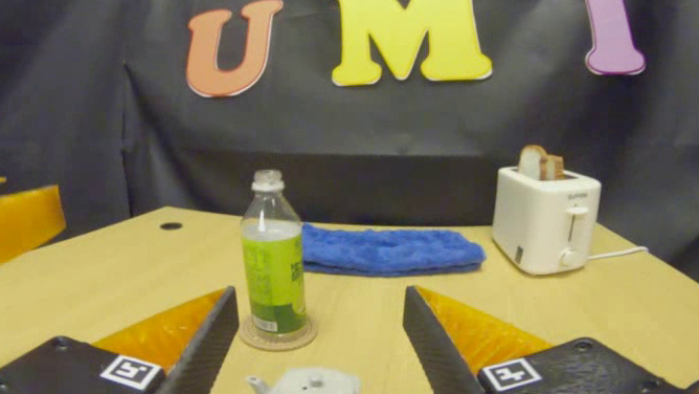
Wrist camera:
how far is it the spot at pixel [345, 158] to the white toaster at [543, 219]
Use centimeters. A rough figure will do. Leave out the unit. 42
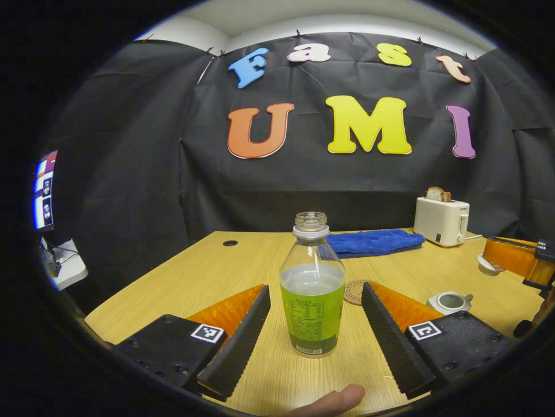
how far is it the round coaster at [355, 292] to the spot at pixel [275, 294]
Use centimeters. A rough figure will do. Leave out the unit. 14
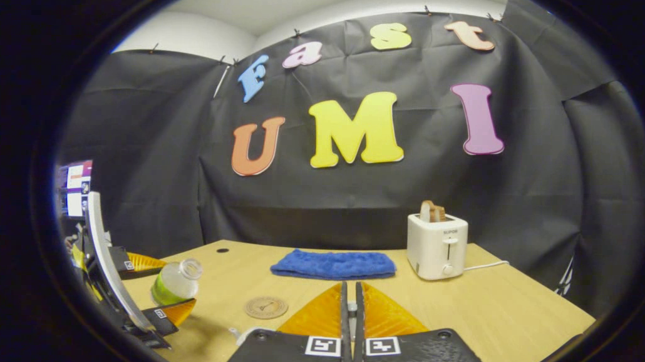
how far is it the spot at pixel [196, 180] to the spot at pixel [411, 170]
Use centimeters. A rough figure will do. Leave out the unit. 103
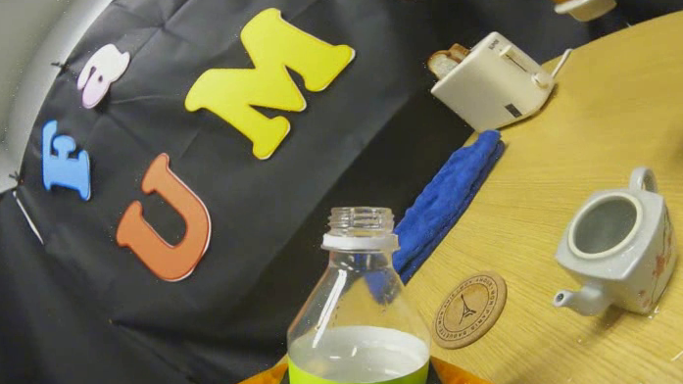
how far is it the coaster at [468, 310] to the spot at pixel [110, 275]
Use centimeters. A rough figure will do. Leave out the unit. 85
